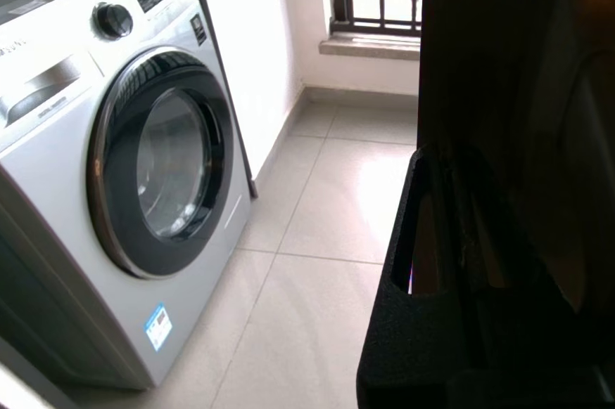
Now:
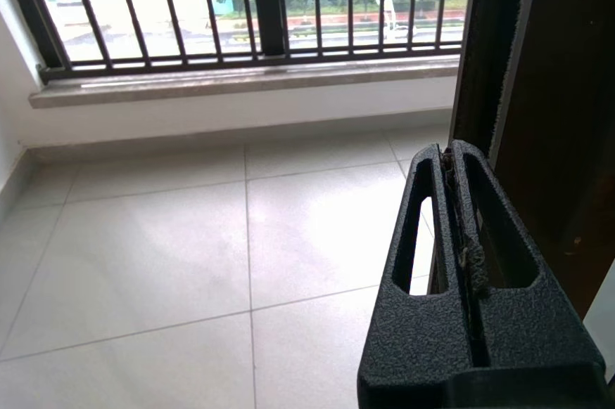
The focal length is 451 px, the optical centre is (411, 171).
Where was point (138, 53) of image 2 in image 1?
[409, 17]
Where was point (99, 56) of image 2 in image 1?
[377, 16]
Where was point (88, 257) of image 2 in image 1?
[342, 187]
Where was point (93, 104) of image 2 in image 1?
[362, 56]
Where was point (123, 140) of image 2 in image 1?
[377, 92]
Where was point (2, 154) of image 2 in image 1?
[292, 89]
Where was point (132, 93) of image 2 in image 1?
[396, 52]
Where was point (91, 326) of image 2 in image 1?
[340, 246]
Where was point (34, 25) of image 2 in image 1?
out of view
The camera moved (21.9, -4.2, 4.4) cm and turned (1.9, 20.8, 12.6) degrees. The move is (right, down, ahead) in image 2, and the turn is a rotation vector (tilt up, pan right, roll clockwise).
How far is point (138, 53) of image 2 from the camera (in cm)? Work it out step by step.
Same point in image 1: (409, 17)
Lens distortion: small
Without the rotation = (409, 17) rotated by (-1.9, -20.8, -12.6) degrees = (204, 45)
Disparity in x = 204 − 138 = 66 px
Pixels from centre = 204 − 411 = -207 px
Depth = (focal length × move right − pixels from centre × move ahead) ÷ disparity = (451 × 21.9 − (-207) × 4.4) ÷ 66 = (9876.9 − (-910.8)) ÷ 66 = 10787.7 ÷ 66 = 163.5 cm
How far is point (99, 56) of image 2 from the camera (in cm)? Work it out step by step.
Same point in image 1: (377, 16)
Lens distortion: small
Without the rotation = (377, 16) rotated by (-1.9, -20.8, -12.6) degrees = (166, 47)
Disparity in x = 166 − 99 = 67 px
Pixels from centre = 166 − 411 = -245 px
Depth = (focal length × move right − pixels from centre × move ahead) ÷ disparity = (451 × 21.9 − (-245) × 4.4) ÷ 67 = (9876.9 − (-1078)) ÷ 67 = 10954.9 ÷ 67 = 163.5 cm
